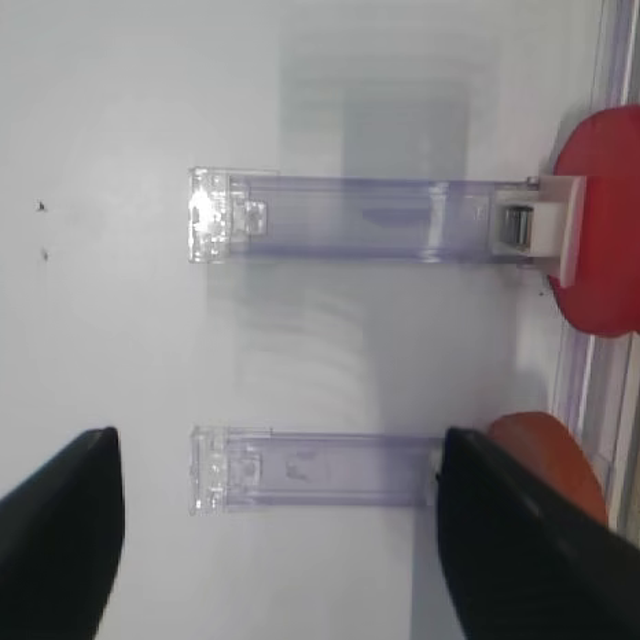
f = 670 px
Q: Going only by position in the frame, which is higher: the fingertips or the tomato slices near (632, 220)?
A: In the frame, the tomato slices near (632, 220) appears higher than the fingertips.
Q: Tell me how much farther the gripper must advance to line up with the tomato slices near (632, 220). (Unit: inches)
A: Something like 4.1 inches.
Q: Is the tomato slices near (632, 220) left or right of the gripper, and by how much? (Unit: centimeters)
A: 11.2 centimeters right.
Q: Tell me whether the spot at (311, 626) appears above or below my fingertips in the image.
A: The spot at (311, 626) appears below the fingertips in the image.
